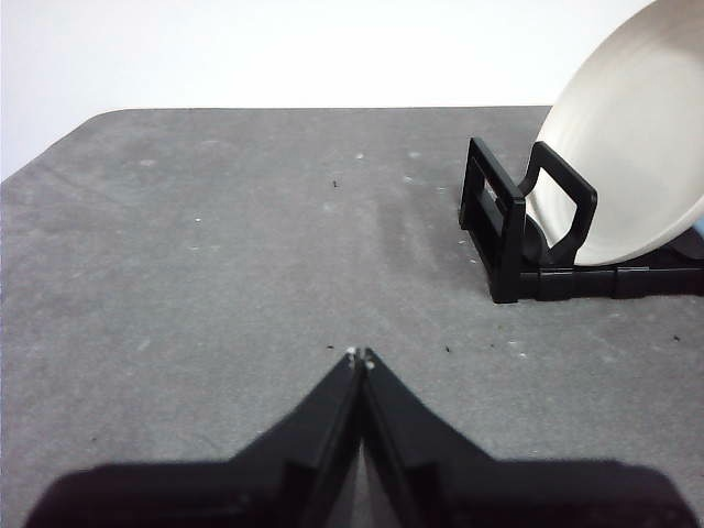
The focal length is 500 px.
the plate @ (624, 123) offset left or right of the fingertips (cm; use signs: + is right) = 19.9
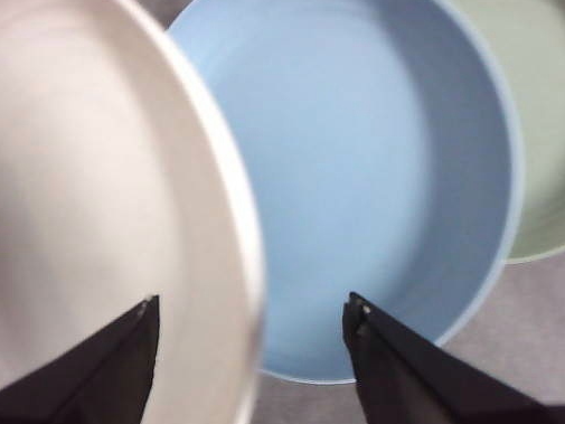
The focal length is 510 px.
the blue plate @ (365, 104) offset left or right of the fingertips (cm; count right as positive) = 5.2
